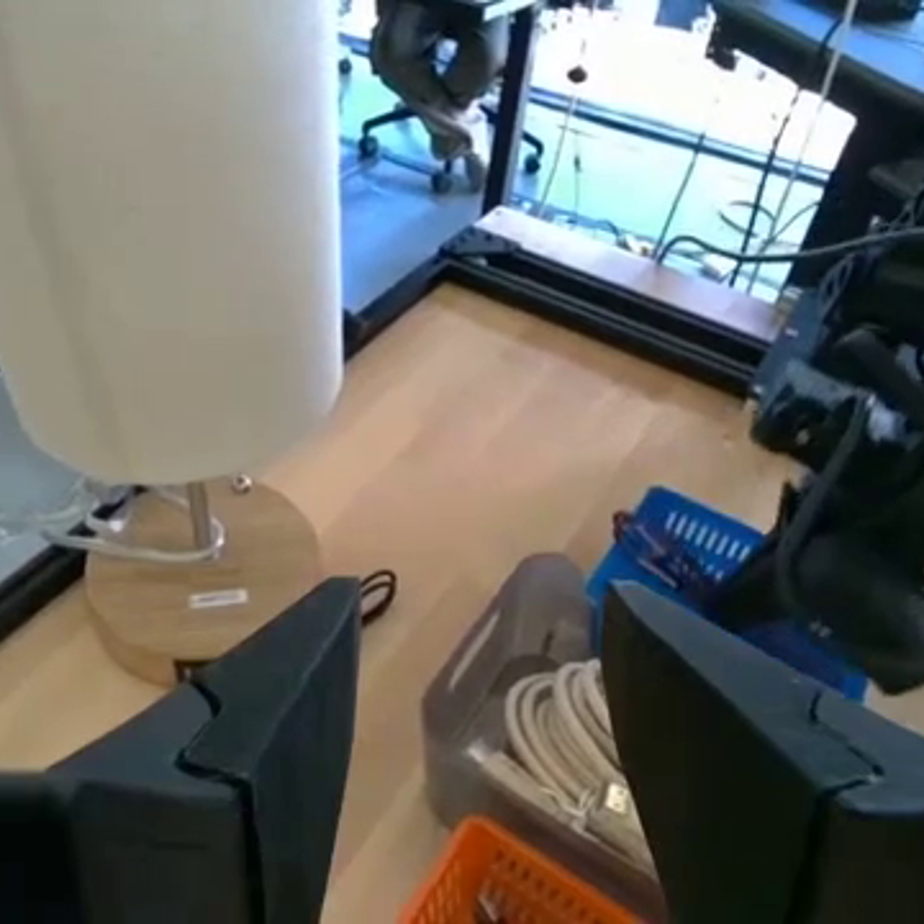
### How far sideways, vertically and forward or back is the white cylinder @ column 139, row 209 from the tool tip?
9.5 centimetres left, 4.3 centimetres up, 18.4 centimetres forward

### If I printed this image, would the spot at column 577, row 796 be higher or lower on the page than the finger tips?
lower

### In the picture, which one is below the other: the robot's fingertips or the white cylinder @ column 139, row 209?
the robot's fingertips

